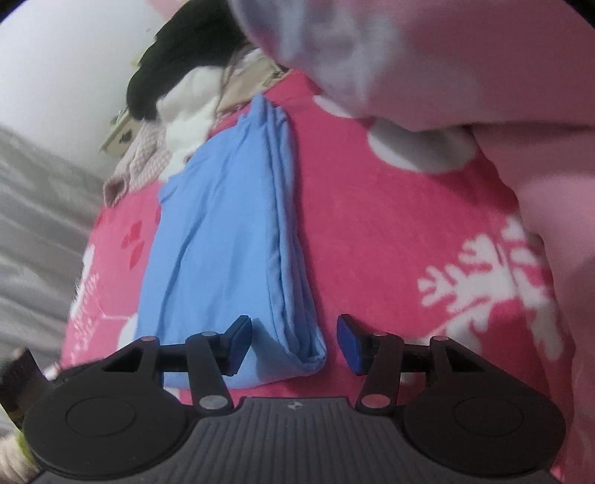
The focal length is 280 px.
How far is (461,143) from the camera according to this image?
144 millimetres

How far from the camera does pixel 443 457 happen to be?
3.7cm

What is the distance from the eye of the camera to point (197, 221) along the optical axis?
0.259 meters

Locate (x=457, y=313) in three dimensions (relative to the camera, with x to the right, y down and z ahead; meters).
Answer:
(0.080, 0.028, 0.120)

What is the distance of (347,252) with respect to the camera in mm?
175

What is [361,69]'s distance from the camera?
0.093 metres

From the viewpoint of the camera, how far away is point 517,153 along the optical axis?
7.1 centimetres

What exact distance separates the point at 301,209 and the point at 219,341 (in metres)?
0.138

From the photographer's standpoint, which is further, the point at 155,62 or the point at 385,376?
the point at 155,62

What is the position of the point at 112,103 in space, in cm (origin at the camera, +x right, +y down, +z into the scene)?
(-107.8, -90.3, 119.1)

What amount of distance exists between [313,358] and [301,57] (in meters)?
0.180

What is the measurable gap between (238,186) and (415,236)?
15.8 centimetres

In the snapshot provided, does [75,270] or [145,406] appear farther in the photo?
[75,270]

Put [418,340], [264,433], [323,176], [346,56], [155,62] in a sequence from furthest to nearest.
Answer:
[155,62]
[323,176]
[418,340]
[346,56]
[264,433]

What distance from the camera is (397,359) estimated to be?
77 mm

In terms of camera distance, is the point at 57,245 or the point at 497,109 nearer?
the point at 497,109

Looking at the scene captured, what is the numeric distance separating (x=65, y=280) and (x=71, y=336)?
955 millimetres

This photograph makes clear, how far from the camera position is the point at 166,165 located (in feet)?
1.485

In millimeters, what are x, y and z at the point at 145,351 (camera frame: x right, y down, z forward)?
(-46, 29, 73)

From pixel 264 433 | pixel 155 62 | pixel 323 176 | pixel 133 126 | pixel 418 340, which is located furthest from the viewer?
pixel 133 126

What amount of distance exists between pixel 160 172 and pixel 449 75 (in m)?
0.510

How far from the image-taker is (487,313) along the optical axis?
110 millimetres

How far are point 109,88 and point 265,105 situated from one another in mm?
1583
